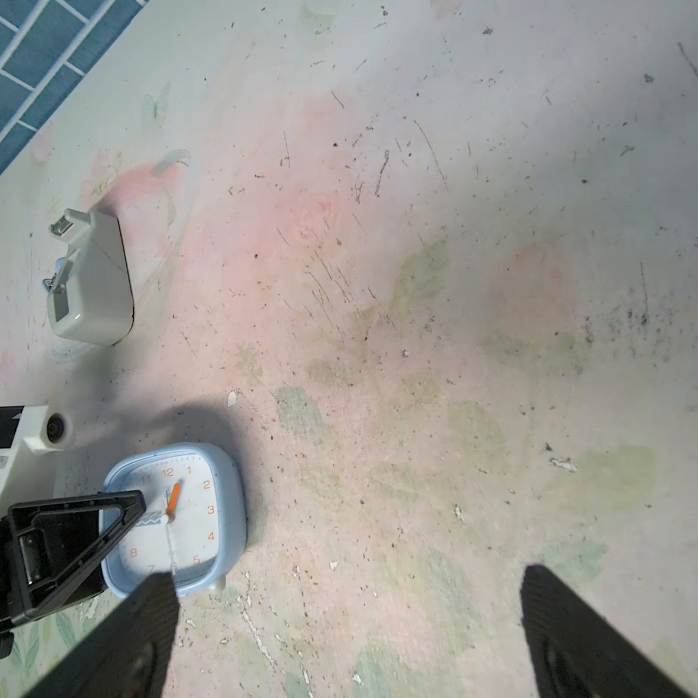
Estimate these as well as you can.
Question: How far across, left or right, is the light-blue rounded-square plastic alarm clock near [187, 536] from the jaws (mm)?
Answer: 122 millimetres to the left

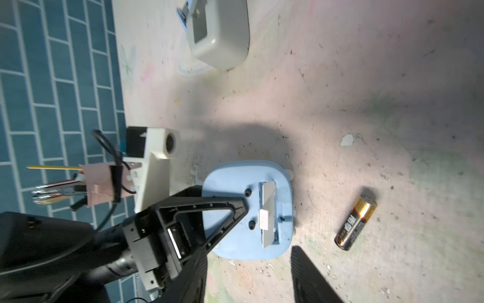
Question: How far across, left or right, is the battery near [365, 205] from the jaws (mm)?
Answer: 99 millimetres to the right

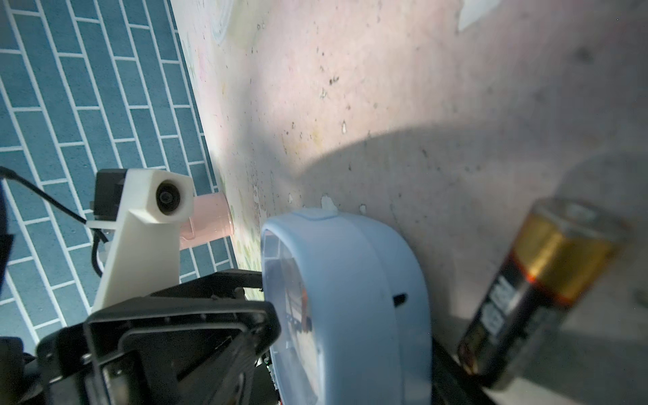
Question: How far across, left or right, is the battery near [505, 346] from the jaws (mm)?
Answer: 42 millimetres to the right

